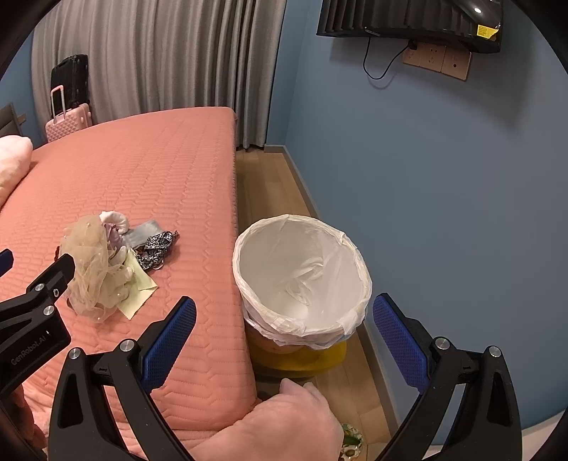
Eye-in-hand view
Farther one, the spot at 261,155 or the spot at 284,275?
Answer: The spot at 261,155
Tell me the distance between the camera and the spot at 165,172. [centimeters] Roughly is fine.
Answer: Roughly 55 centimeters
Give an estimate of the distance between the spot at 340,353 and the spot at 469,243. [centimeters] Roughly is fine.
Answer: Roughly 42 centimeters
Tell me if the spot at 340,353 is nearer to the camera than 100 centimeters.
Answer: Yes
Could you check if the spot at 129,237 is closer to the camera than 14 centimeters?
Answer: No
